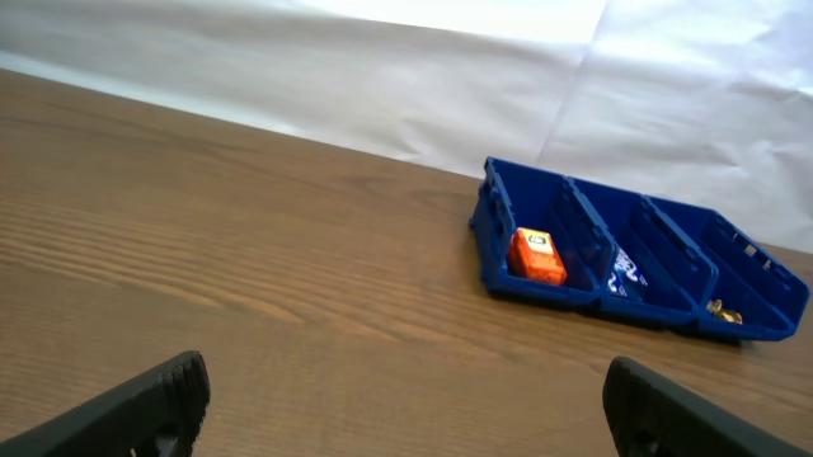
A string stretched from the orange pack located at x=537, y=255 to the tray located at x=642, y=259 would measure 16 cm.
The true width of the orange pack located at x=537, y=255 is 5 cm.
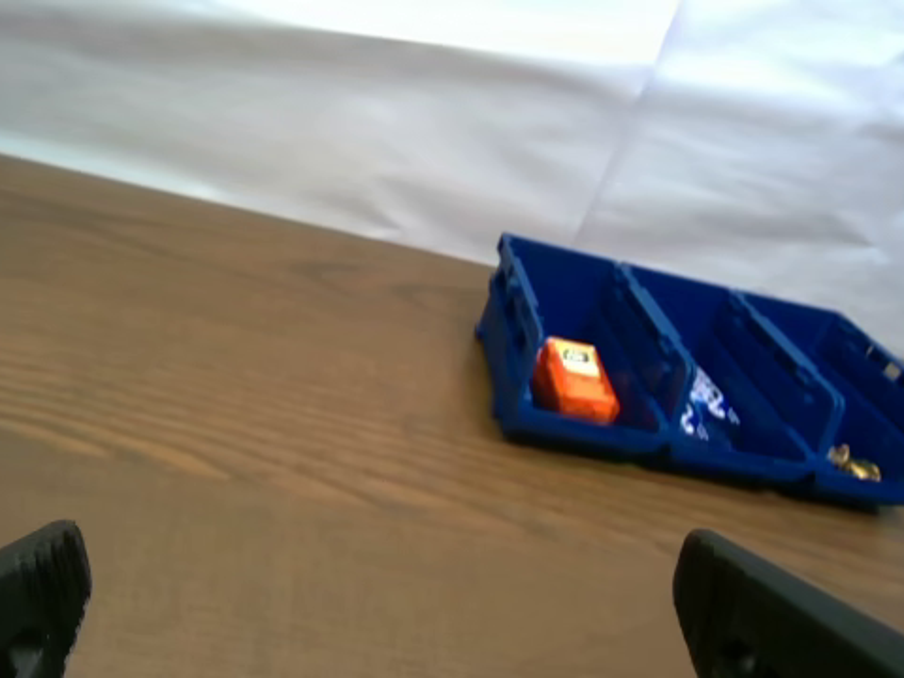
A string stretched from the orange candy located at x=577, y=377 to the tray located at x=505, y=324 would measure 6 cm.
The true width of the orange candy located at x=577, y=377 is 5 cm.
